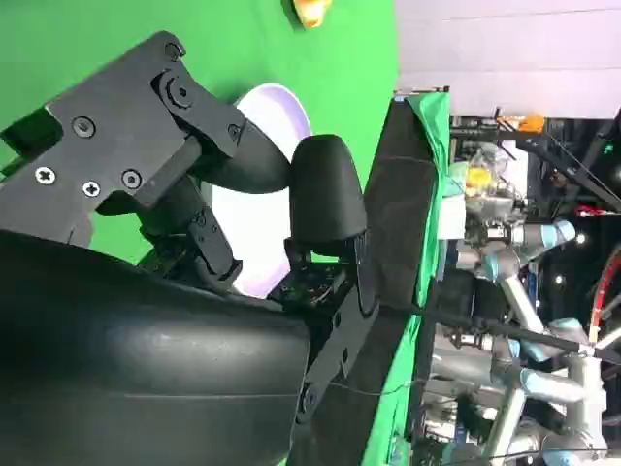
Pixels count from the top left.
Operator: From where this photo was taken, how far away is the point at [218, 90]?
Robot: 0.320 meters
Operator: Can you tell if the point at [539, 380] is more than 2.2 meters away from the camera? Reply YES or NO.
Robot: NO
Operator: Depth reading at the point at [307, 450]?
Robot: 0.901 meters
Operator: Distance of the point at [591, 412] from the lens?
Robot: 1.018 meters
